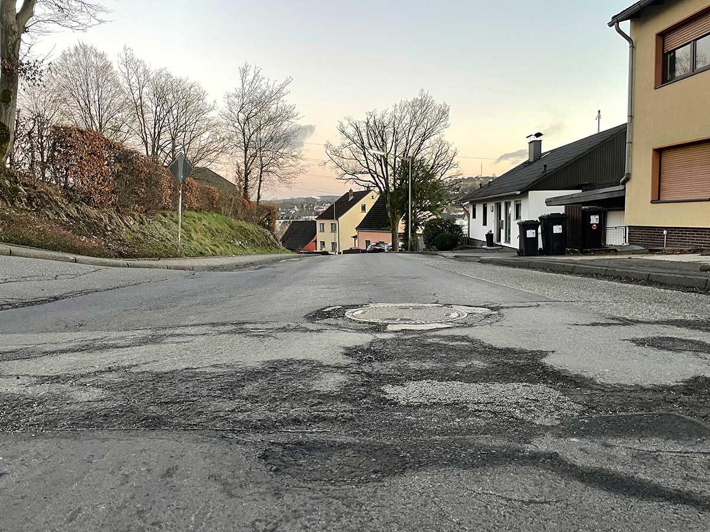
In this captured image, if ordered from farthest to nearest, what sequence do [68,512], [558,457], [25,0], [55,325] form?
[25,0] > [55,325] > [558,457] > [68,512]

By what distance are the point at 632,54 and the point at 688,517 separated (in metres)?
20.1

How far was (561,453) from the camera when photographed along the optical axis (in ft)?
8.15

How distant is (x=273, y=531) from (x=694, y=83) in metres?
17.9

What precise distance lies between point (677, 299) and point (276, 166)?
3697cm

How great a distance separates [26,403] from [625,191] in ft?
66.6

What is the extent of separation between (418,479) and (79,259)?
11435 millimetres

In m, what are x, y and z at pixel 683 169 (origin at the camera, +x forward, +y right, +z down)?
(16.50, 9.75, -2.86)

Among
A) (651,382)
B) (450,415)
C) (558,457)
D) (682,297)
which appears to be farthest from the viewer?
(682,297)

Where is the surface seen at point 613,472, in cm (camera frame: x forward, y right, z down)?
(230, 107, 86)

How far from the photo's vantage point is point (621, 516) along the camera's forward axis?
77.7 inches

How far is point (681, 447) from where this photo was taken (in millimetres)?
2549

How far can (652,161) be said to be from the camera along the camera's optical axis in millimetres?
17500

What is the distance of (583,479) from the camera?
2236mm

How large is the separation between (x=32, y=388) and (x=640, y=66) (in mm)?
19955

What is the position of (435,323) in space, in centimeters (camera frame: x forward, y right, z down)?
(565, 82, 58)

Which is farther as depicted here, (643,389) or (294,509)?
(643,389)

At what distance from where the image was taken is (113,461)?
7.89ft

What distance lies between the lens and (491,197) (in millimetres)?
36688

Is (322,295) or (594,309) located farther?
(322,295)

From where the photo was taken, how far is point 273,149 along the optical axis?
1642 inches

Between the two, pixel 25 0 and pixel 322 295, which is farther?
pixel 25 0

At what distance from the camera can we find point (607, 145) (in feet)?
104
